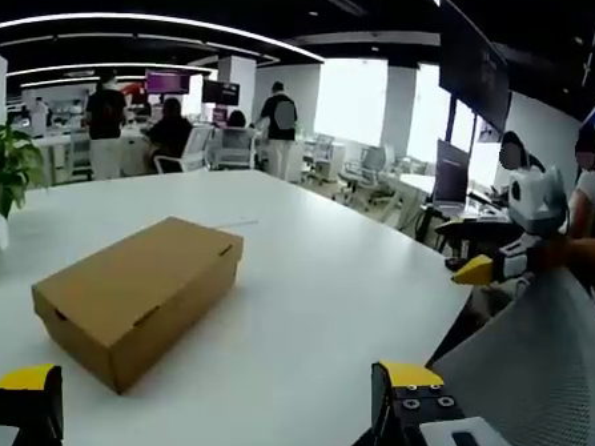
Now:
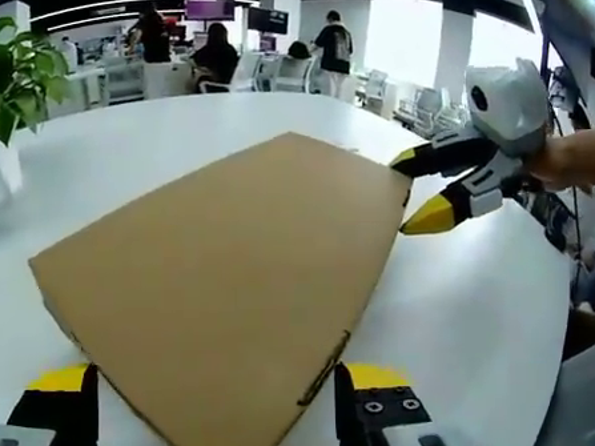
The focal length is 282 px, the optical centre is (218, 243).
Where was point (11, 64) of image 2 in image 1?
[4, 155]
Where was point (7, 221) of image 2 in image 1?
[0, 268]
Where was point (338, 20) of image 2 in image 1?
[282, 90]
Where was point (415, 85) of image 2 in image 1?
[361, 145]
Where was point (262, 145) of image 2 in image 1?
[153, 230]
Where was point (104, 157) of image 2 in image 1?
[67, 230]
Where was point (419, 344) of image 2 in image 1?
[249, 342]
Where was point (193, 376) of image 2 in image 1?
[93, 315]
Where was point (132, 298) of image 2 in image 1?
[76, 294]
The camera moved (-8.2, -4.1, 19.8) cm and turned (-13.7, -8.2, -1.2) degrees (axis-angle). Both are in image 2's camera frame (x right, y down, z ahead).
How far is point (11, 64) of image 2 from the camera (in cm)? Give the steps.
In image 1: (4, 155)
Lens distortion: too large to triangulate
Estimated depth ~ 26.6 cm
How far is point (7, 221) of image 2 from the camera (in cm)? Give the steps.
In image 1: (0, 268)
Lens distortion: too large to triangulate
Estimated depth ~ 32.2 cm
